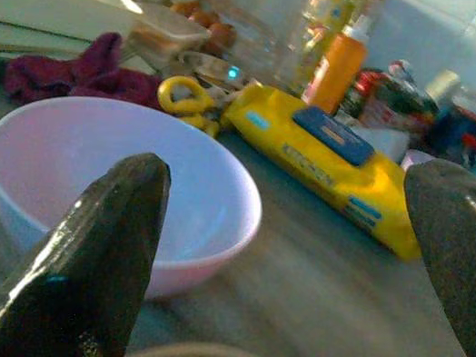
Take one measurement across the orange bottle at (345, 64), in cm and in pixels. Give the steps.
Real span ≈ 4.9 cm
Opposite edges: (325, 53), (357, 71)
Apparent span = √((357 − 325)² + (71 − 53)²) = 37 px
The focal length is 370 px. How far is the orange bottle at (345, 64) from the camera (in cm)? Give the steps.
Distance = focal length × real span ÷ apparent span = 370 × 4.9 ÷ 37 = 49.0 cm
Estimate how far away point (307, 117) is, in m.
0.385
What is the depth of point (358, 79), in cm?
51.8
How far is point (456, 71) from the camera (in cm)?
57.8
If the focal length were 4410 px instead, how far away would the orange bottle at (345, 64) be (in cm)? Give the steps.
Distance = focal length × real span ÷ apparent span = 4410 × 4.9 ÷ 37 = 584.0 cm
